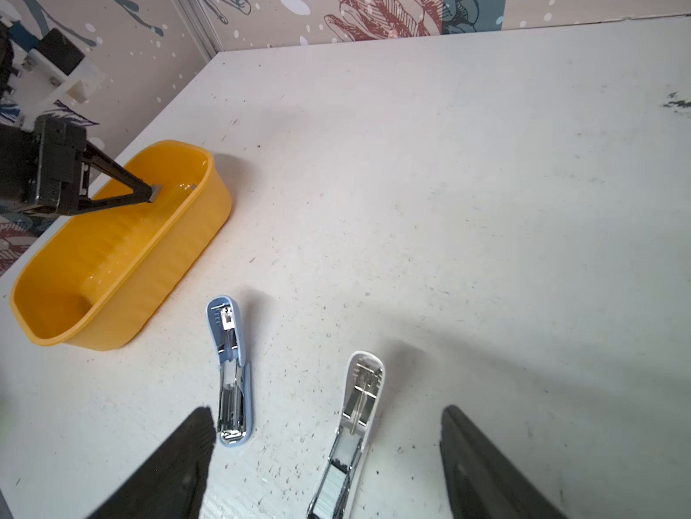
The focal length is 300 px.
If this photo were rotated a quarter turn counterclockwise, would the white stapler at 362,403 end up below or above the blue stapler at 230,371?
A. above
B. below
A. above
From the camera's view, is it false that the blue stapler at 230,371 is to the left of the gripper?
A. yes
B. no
B. no
